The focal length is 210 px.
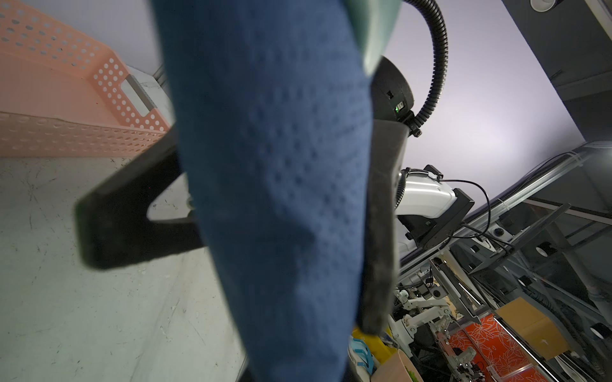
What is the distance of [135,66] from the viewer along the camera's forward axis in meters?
0.664

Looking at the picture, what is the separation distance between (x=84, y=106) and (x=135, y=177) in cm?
51.6

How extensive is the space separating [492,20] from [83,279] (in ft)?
3.410

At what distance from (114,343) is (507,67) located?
1029 mm

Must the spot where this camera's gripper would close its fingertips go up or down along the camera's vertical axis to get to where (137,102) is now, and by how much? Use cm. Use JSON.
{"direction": "up", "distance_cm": 21.5}

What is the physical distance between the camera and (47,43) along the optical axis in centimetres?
35.8

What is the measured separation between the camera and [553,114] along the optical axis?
0.631 meters

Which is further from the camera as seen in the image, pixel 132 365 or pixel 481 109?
pixel 481 109

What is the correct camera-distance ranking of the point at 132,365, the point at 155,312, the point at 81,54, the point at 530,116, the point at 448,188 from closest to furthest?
the point at 132,365, the point at 155,312, the point at 448,188, the point at 81,54, the point at 530,116

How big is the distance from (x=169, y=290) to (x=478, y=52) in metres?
0.943

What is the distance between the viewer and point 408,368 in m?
0.651

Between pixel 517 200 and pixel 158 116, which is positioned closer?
pixel 158 116

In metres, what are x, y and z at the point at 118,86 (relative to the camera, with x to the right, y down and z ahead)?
(-0.369, -0.194, 0.436)

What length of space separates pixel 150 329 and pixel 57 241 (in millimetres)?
147

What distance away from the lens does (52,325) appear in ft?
0.691

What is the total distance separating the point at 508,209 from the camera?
67.4 cm

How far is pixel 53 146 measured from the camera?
285 millimetres

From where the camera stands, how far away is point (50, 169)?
0.291 meters

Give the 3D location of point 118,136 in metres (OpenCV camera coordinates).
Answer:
(-0.292, -0.078, 0.346)

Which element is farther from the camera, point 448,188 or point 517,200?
point 517,200

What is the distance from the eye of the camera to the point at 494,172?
2.248ft

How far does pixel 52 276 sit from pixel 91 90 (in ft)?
1.223

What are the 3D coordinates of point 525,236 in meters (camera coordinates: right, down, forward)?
(0.610, 0.122, 0.581)

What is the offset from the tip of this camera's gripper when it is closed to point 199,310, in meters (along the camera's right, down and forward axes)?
(-0.163, 0.135, 0.255)

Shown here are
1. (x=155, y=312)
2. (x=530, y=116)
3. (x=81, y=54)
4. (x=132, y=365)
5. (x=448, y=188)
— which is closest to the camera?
(x=132, y=365)

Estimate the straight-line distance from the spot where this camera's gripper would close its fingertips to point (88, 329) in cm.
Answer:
27.9

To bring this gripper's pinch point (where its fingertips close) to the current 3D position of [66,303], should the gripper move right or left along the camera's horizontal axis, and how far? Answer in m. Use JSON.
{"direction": "left", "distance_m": 0.247}
